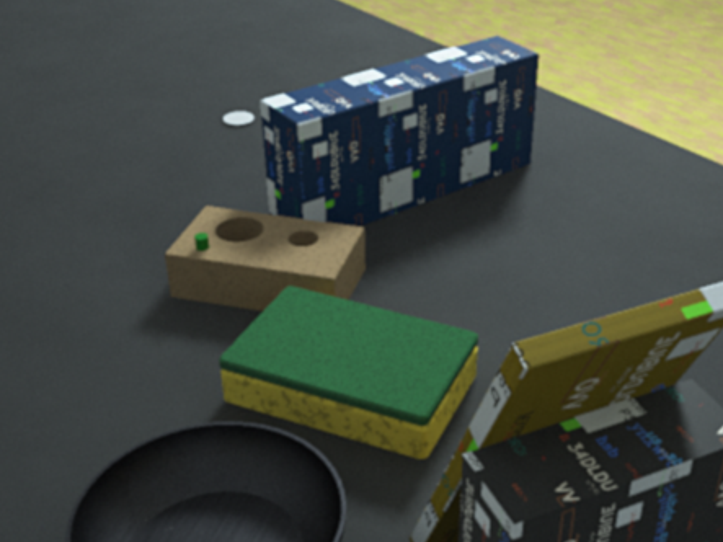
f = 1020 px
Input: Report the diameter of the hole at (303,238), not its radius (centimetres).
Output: 1.6
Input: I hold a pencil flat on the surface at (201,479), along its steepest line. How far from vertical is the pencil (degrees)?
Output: 50
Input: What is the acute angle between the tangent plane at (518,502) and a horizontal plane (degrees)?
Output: 0
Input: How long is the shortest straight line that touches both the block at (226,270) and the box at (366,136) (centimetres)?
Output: 1.2
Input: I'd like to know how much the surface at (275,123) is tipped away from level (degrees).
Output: 89
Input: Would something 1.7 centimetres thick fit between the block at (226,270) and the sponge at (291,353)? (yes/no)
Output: no
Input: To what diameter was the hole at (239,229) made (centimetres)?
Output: 2.6
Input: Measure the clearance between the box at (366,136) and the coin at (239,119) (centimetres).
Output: 12.1
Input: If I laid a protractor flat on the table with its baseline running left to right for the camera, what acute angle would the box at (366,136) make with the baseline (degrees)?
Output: 35
